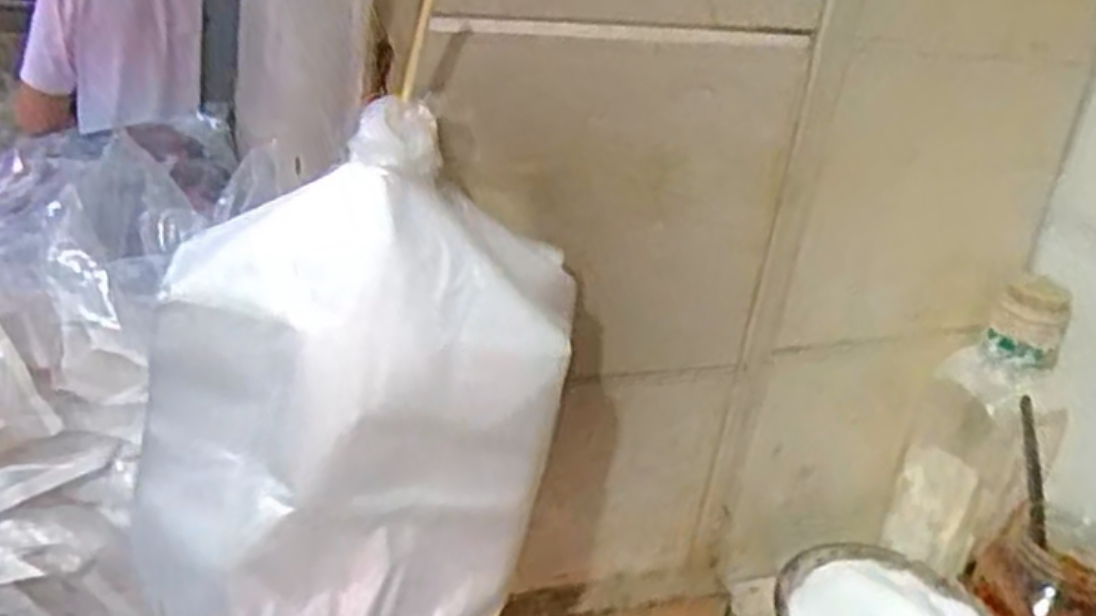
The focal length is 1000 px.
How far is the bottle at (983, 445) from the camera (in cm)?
66.5
